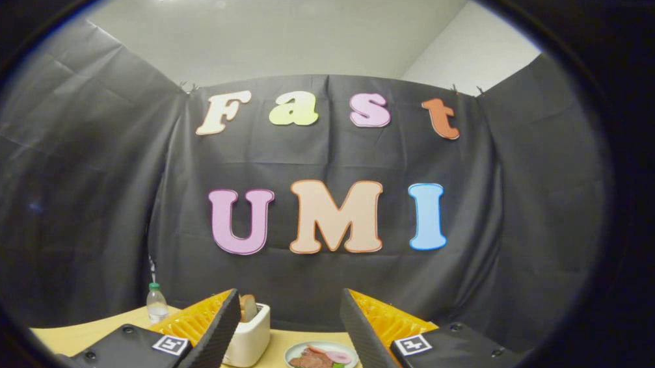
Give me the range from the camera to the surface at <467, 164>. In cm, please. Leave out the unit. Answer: 85.9
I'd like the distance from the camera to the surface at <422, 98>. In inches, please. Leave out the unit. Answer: 38.6
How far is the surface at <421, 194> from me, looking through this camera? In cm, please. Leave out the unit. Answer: 81.8
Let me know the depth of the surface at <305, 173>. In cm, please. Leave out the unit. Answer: 85.4
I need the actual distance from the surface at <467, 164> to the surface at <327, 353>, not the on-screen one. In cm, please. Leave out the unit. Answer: 103.4
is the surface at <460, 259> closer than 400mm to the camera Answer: No.
